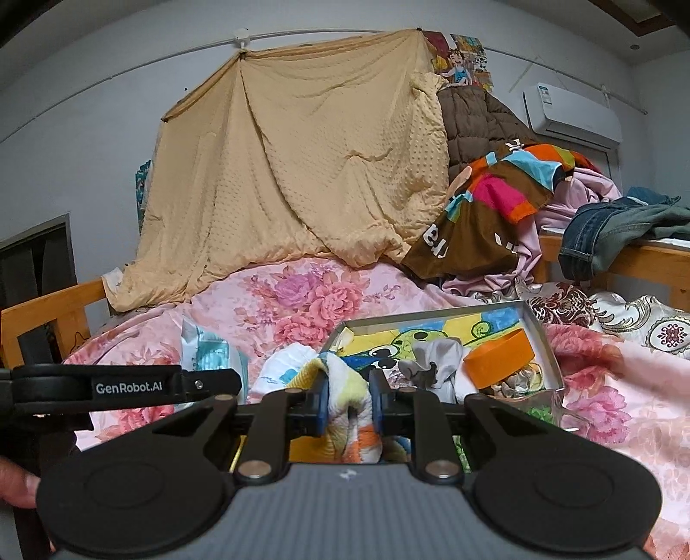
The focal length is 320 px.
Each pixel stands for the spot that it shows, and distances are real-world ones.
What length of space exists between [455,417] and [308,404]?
45mm

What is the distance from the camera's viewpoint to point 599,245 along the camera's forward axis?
409 mm

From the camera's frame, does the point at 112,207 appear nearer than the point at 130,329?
No

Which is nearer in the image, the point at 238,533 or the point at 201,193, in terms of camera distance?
the point at 238,533

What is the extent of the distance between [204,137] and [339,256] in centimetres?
84.9

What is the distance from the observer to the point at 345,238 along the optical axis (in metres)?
0.90

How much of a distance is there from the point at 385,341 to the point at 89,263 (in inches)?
61.63

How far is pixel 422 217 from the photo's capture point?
0.89 m

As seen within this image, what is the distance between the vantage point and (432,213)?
0.88m

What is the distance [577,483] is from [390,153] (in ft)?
3.89

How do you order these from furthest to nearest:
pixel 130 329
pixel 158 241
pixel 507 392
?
pixel 158 241, pixel 130 329, pixel 507 392

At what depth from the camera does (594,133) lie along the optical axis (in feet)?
4.21

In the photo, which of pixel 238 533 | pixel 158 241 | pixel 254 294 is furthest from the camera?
pixel 158 241

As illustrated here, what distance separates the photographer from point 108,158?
115.0 cm

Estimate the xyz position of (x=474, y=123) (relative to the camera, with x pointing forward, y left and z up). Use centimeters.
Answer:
(86.1, -40.0, 56.6)

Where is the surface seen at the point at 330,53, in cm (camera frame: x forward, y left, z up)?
(117.9, 8.7, 116.1)

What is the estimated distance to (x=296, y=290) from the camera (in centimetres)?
84.5

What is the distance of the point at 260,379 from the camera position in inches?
16.19

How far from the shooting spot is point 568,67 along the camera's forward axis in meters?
1.34

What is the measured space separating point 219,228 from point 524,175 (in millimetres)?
911

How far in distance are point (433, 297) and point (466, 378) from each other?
408mm

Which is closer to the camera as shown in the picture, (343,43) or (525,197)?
(525,197)

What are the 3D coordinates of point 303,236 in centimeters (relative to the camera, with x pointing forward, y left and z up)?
(96.0, 14.1, 19.3)
